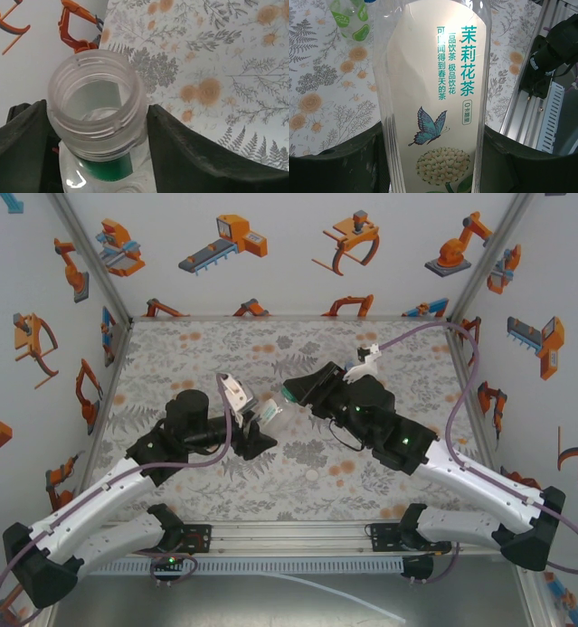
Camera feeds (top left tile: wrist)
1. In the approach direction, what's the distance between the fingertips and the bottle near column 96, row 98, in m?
0.015
